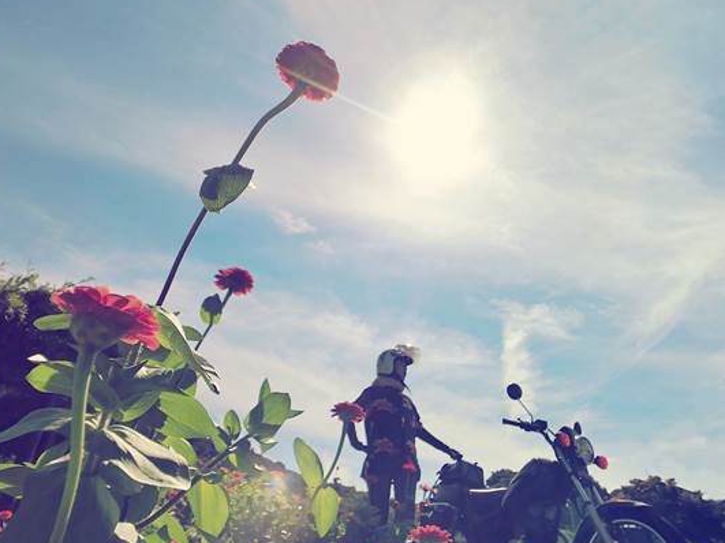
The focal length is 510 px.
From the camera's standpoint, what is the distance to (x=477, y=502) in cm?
608

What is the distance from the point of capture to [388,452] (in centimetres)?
657

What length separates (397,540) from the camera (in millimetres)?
5412

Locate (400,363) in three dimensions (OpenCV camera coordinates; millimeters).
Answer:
(564, 1352, 7359)

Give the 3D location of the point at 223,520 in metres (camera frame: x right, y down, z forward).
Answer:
(-0.43, 0.78, 1.57)

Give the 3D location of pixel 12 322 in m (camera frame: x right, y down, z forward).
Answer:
(-5.88, 0.88, 8.75)

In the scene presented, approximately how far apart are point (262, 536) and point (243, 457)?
4938 mm

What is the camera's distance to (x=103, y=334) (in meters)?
0.86

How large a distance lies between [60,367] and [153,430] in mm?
390

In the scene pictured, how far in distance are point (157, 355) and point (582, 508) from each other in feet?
16.0

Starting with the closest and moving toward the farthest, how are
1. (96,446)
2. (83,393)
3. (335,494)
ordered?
(83,393), (96,446), (335,494)

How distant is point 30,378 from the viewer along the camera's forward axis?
121cm

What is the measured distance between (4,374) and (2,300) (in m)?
1.28

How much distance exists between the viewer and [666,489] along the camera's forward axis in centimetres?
623

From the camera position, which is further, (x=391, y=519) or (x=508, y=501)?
(x=391, y=519)

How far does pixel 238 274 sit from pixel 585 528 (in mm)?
4017

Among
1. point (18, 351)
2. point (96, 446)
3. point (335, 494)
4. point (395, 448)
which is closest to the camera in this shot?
point (96, 446)

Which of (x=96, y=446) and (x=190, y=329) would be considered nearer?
(x=96, y=446)

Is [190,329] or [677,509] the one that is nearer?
[190,329]

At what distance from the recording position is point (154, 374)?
143cm

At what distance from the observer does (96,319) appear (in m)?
0.87

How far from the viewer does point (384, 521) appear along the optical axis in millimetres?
6340

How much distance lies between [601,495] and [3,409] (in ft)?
29.1
